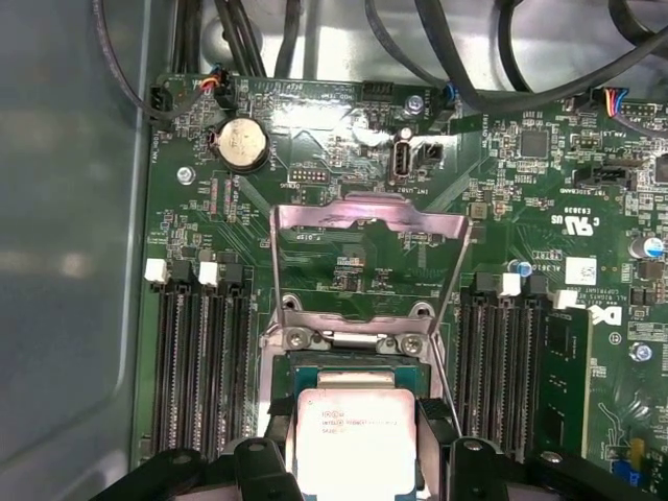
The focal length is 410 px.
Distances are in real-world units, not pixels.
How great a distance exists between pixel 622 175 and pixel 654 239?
0.096 feet

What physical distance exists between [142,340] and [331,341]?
7.9 centimetres

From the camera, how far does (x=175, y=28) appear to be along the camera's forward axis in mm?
191

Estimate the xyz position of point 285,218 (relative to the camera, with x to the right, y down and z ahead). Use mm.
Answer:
(-20, -16, 174)

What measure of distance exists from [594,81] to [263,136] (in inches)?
5.40

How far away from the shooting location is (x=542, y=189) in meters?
0.176

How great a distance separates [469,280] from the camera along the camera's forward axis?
17.4cm

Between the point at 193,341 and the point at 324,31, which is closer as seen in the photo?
the point at 193,341

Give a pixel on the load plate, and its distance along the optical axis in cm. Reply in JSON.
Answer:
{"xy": [366, 207], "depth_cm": 17.5}

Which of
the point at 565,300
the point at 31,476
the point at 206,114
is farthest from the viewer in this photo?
the point at 206,114

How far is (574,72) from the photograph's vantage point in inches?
7.53

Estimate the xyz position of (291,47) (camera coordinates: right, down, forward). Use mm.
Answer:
(-20, -98, 193)

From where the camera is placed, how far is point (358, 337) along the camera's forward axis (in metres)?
0.169

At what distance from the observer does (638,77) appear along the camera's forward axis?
0.621ft

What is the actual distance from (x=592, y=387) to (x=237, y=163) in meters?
0.177

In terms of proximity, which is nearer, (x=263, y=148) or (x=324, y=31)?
(x=263, y=148)

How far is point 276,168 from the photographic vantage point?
0.176 meters

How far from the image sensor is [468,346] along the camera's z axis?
0.566 ft
